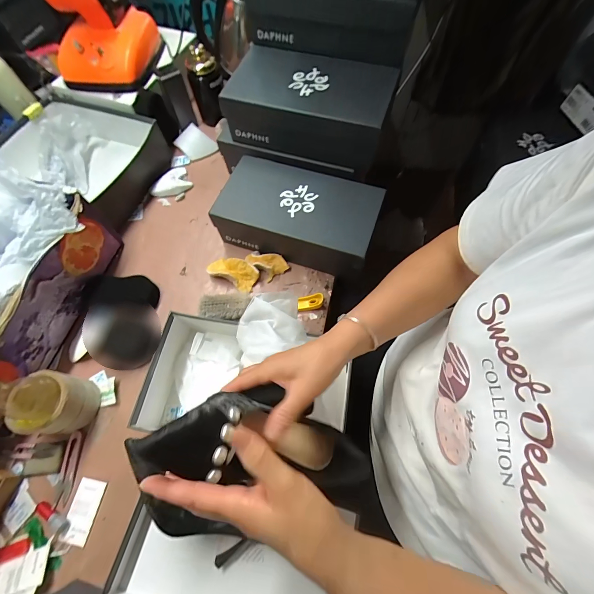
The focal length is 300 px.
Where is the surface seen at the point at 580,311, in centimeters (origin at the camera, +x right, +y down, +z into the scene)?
(18.0, 0.9, 19.3)

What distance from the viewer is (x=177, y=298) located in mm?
593

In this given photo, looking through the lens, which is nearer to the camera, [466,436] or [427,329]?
[466,436]

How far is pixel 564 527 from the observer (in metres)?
0.181

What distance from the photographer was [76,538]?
43.9 cm

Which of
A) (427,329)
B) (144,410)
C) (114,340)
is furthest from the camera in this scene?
(114,340)

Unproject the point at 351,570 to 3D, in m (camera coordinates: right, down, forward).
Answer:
(0.039, 0.197, 0.218)

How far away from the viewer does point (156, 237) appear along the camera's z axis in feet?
2.115

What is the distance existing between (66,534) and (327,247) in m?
0.584

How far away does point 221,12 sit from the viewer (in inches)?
28.23

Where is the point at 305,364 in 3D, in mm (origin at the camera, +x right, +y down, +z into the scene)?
(9, 71, 320)

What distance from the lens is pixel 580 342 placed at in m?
0.191

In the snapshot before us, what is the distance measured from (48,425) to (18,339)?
0.481 ft

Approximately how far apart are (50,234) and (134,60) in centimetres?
42.9

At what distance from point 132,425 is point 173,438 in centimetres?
23.8

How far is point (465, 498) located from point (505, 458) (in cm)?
6.8

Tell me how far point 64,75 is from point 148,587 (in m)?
0.959

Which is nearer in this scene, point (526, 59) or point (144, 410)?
point (144, 410)

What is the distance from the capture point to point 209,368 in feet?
1.668

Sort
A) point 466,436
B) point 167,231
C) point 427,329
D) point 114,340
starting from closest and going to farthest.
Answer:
point 466,436
point 427,329
point 114,340
point 167,231

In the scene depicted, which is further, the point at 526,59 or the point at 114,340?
the point at 526,59

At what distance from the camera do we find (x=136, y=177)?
2.256 feet

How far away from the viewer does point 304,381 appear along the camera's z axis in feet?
1.016
